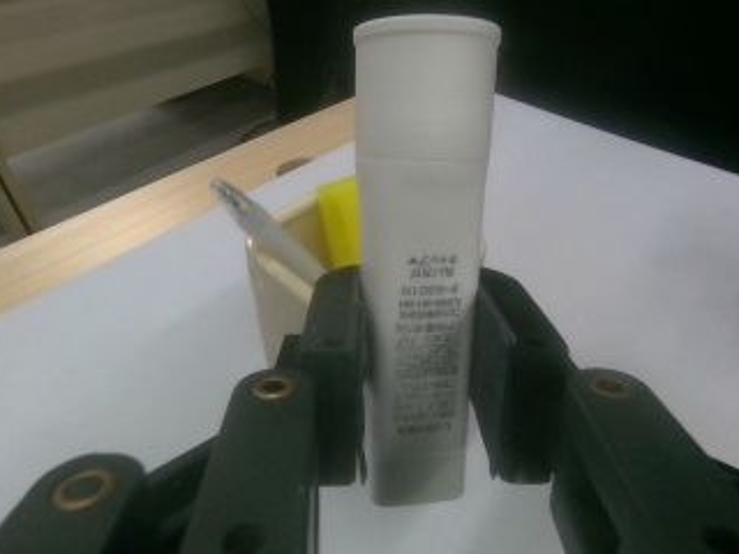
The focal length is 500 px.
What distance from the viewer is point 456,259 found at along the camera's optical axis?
0.089m

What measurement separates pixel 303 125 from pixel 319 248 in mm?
357

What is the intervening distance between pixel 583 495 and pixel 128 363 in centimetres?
28.0

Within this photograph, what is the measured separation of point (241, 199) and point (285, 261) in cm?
3.1

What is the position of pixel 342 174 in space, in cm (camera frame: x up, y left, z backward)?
(9.1, 2.4, -44.5)

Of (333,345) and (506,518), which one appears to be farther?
(506,518)

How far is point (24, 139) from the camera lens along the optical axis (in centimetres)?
129.2

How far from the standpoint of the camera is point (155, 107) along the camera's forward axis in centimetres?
205.0

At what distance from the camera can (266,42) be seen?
5.892 ft

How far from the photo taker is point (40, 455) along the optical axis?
9.74 inches

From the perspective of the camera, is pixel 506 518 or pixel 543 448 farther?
pixel 506 518

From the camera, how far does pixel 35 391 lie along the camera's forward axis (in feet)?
0.900

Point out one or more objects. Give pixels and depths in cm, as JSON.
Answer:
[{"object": "tube", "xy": [423, 252], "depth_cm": 8.8}, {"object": "cup", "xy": [273, 287], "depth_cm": 19.5}]

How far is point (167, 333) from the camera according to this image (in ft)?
1.010

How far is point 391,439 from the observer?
97 millimetres

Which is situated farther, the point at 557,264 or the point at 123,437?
the point at 557,264

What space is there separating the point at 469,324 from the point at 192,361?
9.32 inches

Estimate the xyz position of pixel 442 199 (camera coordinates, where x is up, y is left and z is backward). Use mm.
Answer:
(13, -12, -86)
